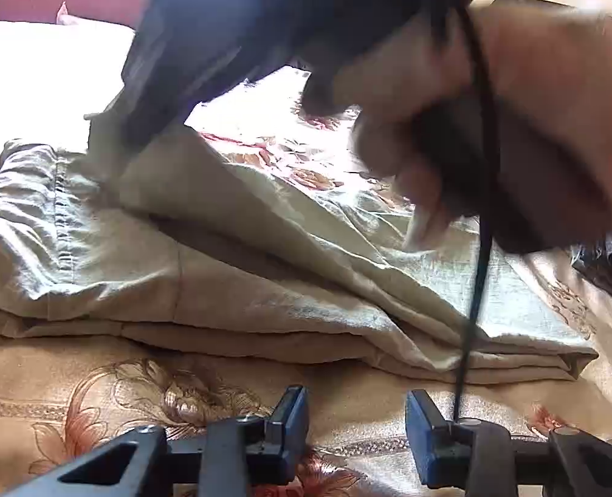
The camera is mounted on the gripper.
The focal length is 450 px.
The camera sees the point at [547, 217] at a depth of 4.9 inches.
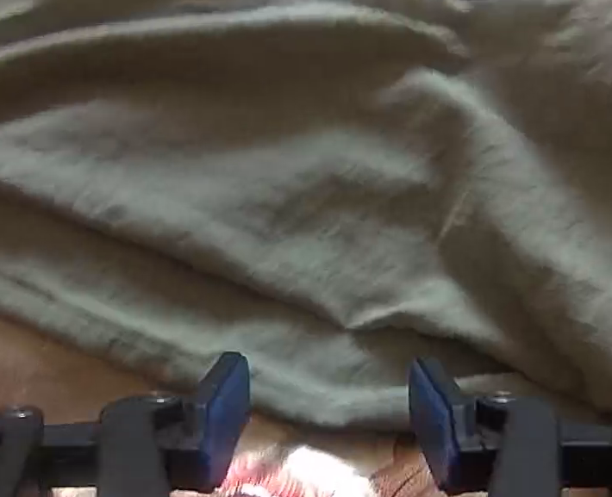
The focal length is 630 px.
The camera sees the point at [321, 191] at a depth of 9.0 inches.
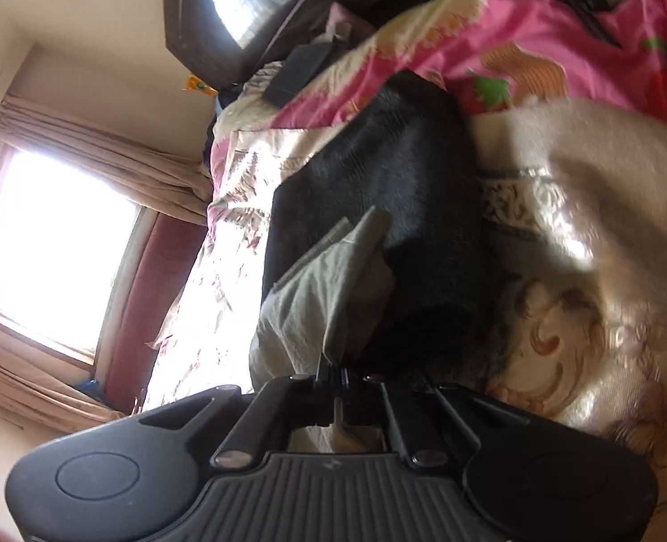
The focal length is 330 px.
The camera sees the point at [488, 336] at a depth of 5.4 inches.
